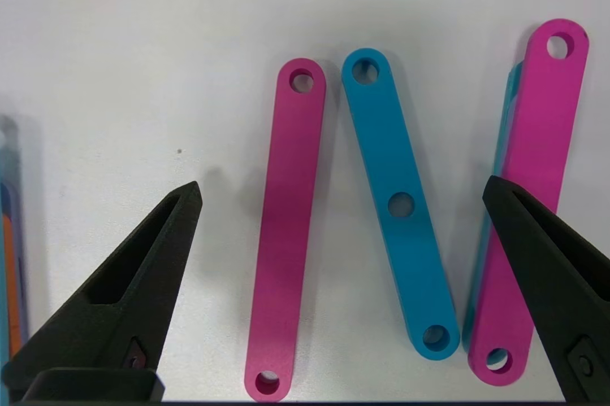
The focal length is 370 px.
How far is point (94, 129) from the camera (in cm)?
14.3
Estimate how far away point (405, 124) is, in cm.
14.0
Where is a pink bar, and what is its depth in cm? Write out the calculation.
Pixel: (298, 106)
Endpoints: (260, 227), (308, 233)
Span in the image = √((308 − 260)² + (233 − 227)²) = 48 px
Actual span ≈ 1.8 cm
Depth = focal length × actual span / span in the image = 370 × 1.8 / 48 = 13.9 cm
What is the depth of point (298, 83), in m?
0.140
